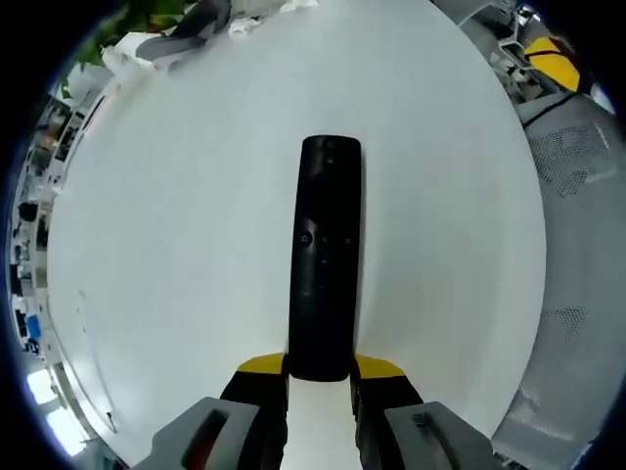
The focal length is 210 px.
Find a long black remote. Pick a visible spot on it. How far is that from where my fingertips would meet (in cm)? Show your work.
Where the fingertips would meet: pixel (320, 331), depth ~ 12.4 cm
Long black remote: pixel (327, 224), depth ~ 10.9 cm
Forward = object depth - fingertip depth = 10.9 - 12.4 = -1.5 cm
Right of the fingertips ~ 0.4 cm
Down from the fingertips ~ -6.5 cm
Distance = sqrt(forward**2 + right**2 + down**2) = sqrt((-1.5)**2 + 0.4**2 + (-6.5)**2) = 6.7 cm
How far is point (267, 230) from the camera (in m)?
0.133
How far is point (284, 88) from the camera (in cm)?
13.8
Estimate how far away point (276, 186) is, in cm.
13.4
